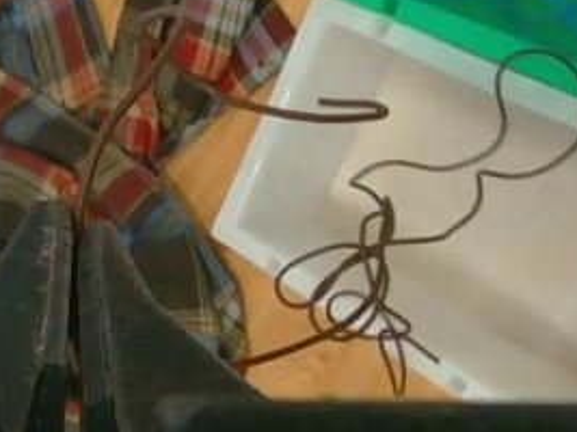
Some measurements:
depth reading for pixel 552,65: 0.361 m.
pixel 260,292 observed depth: 0.514 m.
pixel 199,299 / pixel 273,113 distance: 0.137 m.
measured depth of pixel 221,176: 0.524 m.
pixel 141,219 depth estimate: 0.522 m.
